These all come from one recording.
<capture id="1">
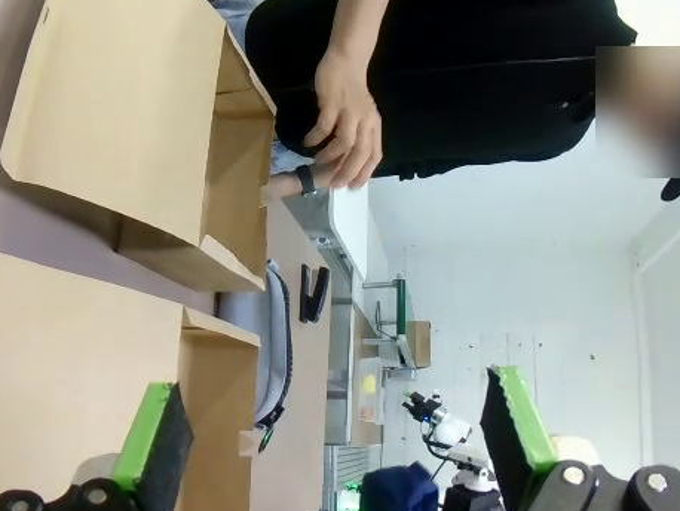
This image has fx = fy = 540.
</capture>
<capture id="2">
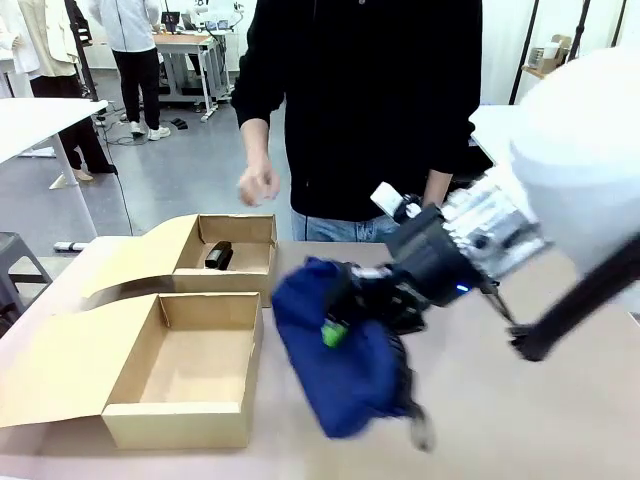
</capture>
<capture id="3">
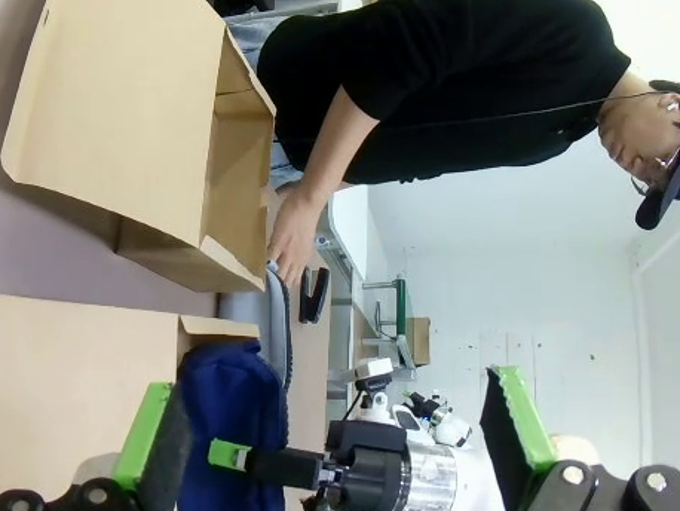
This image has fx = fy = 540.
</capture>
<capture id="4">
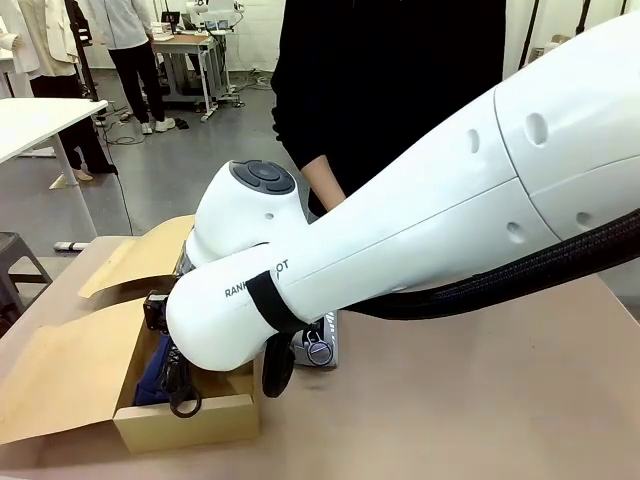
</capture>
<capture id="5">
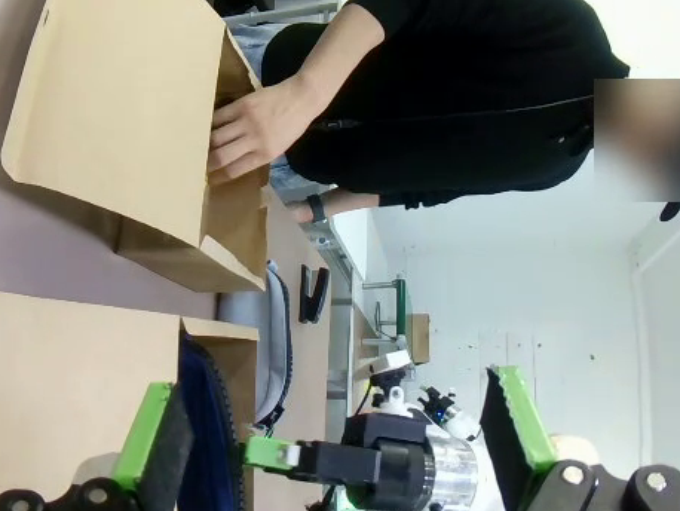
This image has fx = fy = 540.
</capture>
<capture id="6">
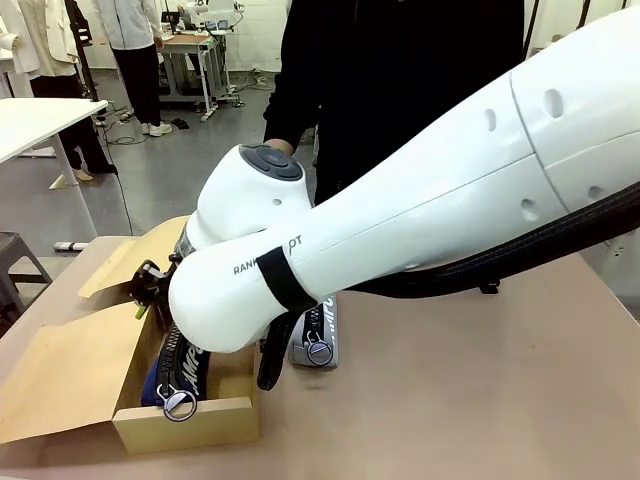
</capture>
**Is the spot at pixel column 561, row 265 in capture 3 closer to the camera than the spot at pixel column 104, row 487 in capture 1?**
No

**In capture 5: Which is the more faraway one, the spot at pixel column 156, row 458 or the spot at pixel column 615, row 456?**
The spot at pixel column 615, row 456

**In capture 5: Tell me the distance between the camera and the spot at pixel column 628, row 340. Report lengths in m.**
3.31 m

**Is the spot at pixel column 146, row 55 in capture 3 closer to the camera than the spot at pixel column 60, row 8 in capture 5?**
No

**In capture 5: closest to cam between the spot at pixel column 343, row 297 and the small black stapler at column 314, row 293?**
The small black stapler at column 314, row 293

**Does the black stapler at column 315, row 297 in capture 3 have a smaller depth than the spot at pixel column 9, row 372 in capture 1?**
No

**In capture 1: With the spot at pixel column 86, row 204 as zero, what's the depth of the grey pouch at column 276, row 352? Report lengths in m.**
0.28 m

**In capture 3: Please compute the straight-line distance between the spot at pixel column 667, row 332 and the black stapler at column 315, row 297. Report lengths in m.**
2.92 m

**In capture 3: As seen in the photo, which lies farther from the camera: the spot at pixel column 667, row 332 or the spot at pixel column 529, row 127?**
The spot at pixel column 667, row 332

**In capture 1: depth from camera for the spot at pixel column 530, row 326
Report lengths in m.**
3.49 m

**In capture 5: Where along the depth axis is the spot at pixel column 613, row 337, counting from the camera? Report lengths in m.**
3.34 m

